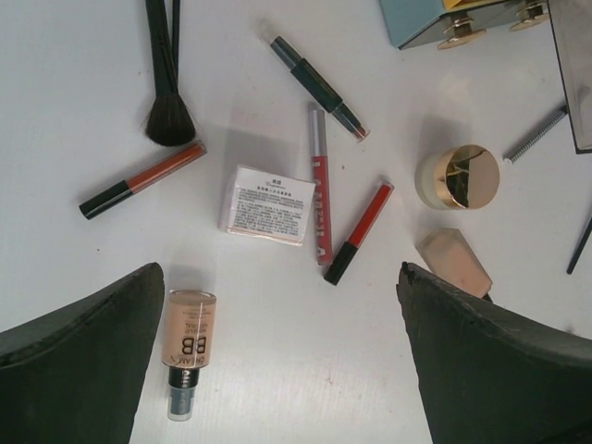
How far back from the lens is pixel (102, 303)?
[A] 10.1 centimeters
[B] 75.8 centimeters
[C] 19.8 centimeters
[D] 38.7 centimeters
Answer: A
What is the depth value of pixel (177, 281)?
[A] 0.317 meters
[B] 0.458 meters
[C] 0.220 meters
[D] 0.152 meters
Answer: A
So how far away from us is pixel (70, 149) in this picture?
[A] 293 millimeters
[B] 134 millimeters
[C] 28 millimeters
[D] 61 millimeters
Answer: A
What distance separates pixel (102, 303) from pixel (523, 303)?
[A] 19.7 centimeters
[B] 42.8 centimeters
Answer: B
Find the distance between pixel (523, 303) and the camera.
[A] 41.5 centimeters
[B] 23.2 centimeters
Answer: A
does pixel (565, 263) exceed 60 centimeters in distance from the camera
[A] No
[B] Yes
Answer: A
